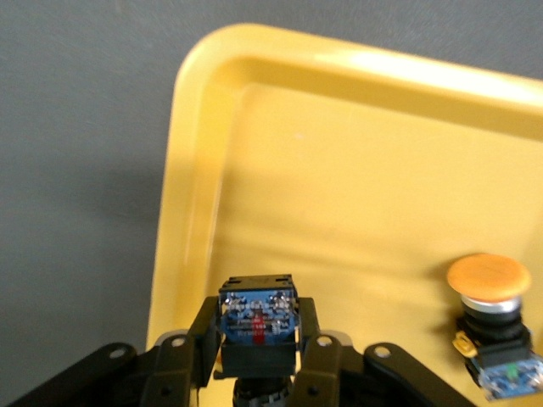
- the spot at pixel <129, 368> camera distance (cm): 10.8
- the spot at pixel <165, 240> distance to camera (cm): 18.4
- distance from camera to the spot at pixel <254, 331> (cm): 13.5
- the spot at pixel <97, 160> depth (from camera) (cm): 20.9
- measured distance the spot at pixel <448, 155> to the spot at pixel <97, 160> (cm): 21.4
